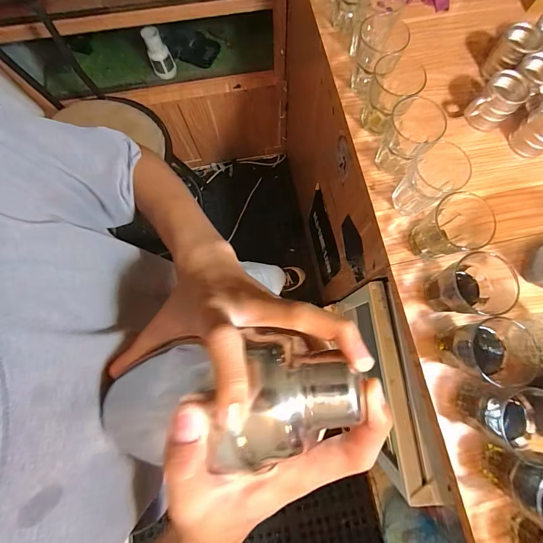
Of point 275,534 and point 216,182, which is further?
point 216,182

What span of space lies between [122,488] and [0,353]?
0.556 feet

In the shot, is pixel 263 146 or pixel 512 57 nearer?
pixel 512 57

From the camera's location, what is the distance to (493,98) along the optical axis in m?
0.544

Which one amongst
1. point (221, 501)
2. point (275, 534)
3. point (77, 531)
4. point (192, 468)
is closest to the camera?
point (192, 468)

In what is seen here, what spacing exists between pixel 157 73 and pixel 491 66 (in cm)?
109.5

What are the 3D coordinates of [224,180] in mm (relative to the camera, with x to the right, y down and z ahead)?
(-245, -492, 1684)

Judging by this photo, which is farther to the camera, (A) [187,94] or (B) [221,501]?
(A) [187,94]

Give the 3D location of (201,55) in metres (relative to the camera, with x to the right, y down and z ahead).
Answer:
(-0.268, -0.833, 1.172)

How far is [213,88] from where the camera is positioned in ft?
3.950

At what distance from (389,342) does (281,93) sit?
40.78 inches

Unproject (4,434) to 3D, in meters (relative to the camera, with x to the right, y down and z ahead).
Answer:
(-0.130, 0.078, 0.178)

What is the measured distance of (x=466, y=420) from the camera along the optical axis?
0.513 meters

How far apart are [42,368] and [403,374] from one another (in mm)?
692

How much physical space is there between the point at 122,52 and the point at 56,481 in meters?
1.522

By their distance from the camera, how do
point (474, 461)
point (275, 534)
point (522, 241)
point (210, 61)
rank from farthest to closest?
point (275, 534)
point (210, 61)
point (522, 241)
point (474, 461)

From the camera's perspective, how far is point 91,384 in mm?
233

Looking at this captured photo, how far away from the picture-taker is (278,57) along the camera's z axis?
1115 mm

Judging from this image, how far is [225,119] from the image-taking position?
53.65 inches

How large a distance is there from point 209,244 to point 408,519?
1.362 metres

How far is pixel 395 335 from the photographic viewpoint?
2.441ft

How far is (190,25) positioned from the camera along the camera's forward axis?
4.026ft

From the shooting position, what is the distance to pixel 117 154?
1.211 feet
